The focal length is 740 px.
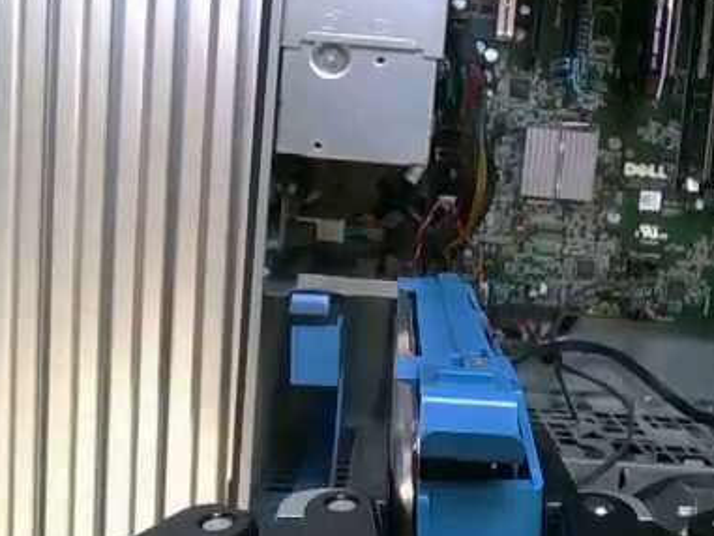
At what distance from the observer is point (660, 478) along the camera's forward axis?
384 millimetres

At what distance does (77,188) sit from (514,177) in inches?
10.92

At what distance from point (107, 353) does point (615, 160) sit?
34.7cm

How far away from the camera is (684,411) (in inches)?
17.30

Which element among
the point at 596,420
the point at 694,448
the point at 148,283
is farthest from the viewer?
the point at 148,283

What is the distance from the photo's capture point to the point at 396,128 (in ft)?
0.992

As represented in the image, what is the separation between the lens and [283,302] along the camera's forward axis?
1.069 feet

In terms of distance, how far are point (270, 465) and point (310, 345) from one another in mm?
110

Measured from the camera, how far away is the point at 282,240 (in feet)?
1.093

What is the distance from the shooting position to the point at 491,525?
126mm

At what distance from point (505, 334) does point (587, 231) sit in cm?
8.2

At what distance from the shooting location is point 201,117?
1.545 ft

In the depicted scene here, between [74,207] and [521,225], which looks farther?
[74,207]

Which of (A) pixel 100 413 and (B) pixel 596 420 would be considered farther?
(A) pixel 100 413

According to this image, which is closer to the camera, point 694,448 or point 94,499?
point 694,448

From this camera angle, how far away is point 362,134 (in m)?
0.303

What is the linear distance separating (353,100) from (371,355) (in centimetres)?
11.8

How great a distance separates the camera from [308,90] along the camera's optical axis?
0.990ft

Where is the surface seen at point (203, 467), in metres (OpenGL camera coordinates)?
(-0.101, -0.132, -0.502)

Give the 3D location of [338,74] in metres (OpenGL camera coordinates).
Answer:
(-0.008, 0.079, -0.301)

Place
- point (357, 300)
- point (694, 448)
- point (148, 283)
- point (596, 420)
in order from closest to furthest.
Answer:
point (357, 300)
point (694, 448)
point (596, 420)
point (148, 283)

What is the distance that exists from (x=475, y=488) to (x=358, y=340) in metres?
0.215

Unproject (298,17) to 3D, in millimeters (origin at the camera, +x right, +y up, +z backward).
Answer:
(-23, 101, -297)
